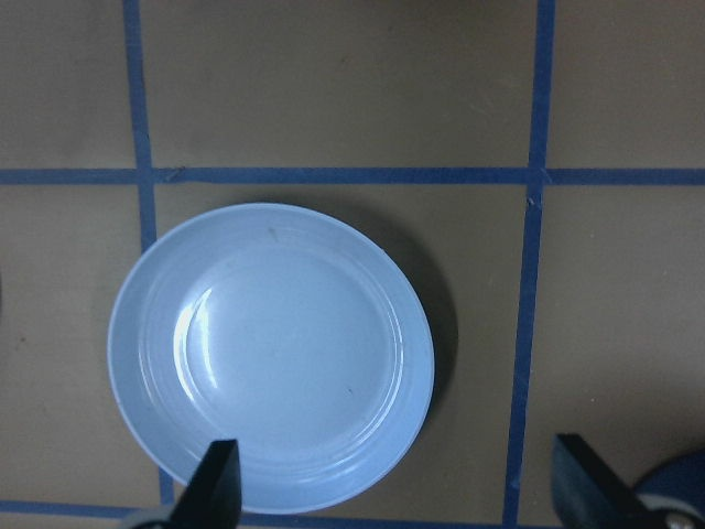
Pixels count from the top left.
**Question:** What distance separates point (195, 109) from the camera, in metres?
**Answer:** 0.309 metres.

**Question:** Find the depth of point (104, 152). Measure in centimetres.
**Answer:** 31.8 centimetres.

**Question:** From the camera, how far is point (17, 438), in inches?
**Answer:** 14.2 inches.

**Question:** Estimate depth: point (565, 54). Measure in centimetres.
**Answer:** 29.0 centimetres.

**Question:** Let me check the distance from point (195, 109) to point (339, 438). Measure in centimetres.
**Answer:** 22.7 centimetres.

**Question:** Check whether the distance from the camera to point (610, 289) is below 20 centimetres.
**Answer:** No.

